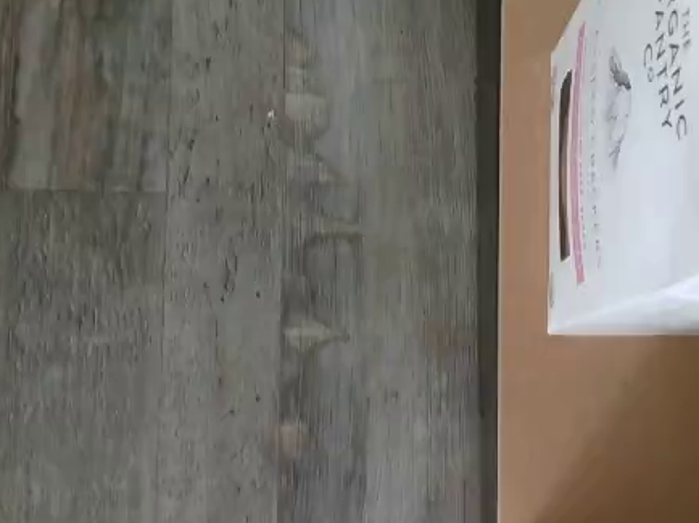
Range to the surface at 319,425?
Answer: 18.0in
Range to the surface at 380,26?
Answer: 18.6in
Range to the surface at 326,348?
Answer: 18.1in
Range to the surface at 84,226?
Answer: 18.4in
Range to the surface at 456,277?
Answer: 18.1in
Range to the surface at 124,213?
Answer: 18.4in
